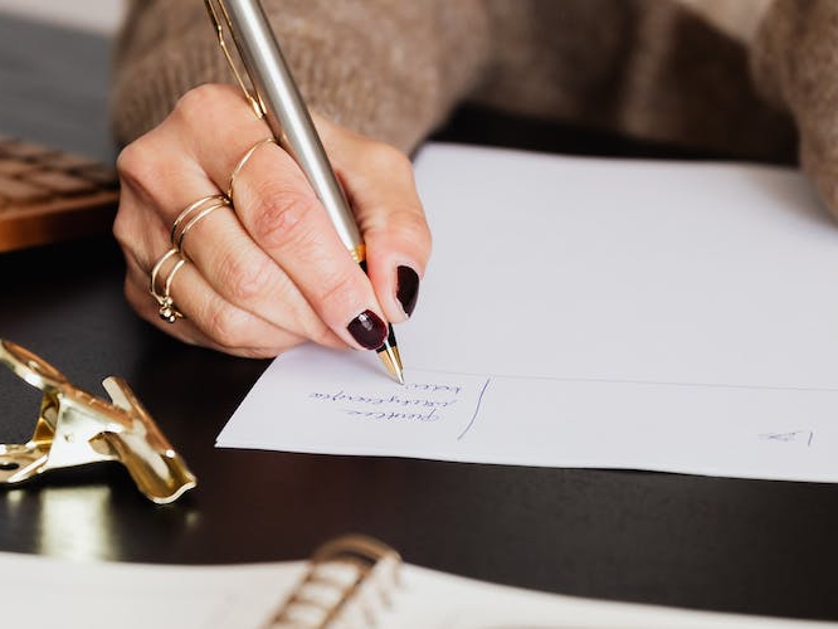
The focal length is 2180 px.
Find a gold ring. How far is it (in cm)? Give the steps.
Location: (169, 283)
Endpoints: (166, 322), (167, 250)
Size in pixels = sqrt((167 - 166)^2 + (322 - 250)^2) = 72 px
Actual size: about 2.0 cm
Depth = focal length * actual size / size in pixels = 2180 * 2.0 / 72 = 60.6 cm
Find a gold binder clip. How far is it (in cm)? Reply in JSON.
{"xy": [82, 433], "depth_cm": 51.3}
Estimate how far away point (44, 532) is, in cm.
48.9
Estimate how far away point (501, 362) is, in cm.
57.9
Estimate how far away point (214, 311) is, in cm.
58.7
